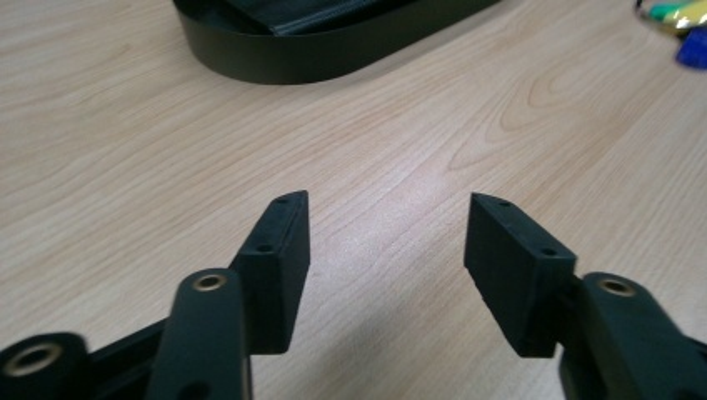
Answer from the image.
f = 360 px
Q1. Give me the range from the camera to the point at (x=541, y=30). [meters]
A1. around 0.266 m

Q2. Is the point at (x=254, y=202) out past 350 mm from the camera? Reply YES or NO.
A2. NO

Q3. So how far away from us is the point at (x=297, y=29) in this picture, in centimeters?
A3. around 22.2 cm

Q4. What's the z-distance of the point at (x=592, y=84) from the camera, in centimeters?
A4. around 22.4 cm

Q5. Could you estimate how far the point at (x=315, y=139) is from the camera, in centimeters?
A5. around 19.0 cm

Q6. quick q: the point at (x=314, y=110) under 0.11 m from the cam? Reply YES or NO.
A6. NO

